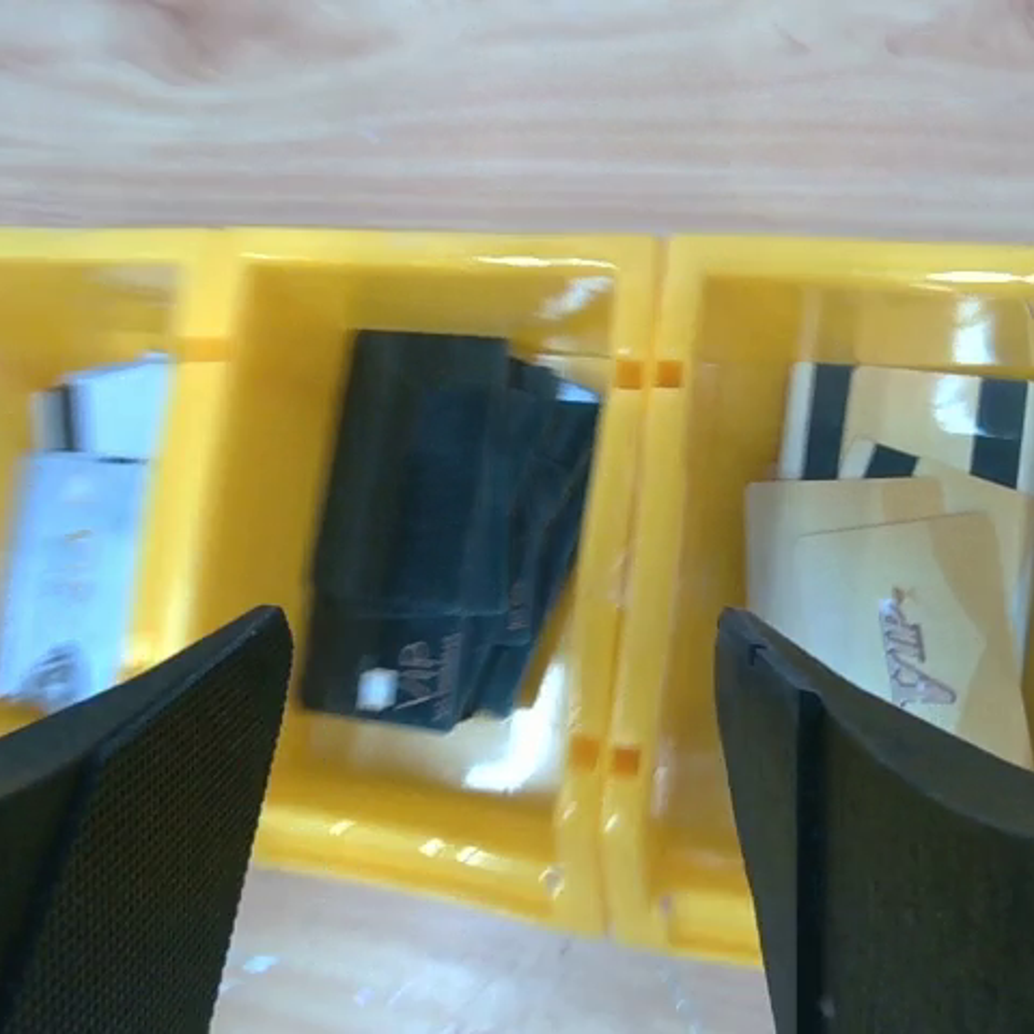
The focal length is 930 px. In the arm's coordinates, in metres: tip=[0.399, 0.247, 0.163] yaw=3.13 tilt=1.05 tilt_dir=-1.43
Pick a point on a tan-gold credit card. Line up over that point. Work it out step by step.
Tan-gold credit card: at (899, 587)
Where the gripper would land: (584, 643)
Offset right in the image: about 0.076 m
Offset up in the image: about 0.018 m
Image right, in the arm's axes = (cos(yaw), sin(yaw)) = (cos(3.13), sin(3.13)) = (-1.000, 0.012)
Image up, in the arm's axes = (-sin(yaw), cos(yaw)) = (-0.012, -1.000)
Move = offset right * image right + offset up * image up = 0.076 * (-1.000, 0.012) + 0.018 * (-0.012, -1.000) = (-0.076, -0.017) m
New position = tip + move = (0.399, 0.247) + (-0.076, -0.017) = (0.323, 0.230) m
Distance to move = sqrt((-0.076)^2 + (-0.017)^2) = 0.078 m
Already lined up (within 0.02 m)? 0.078 >= 0.02, so no
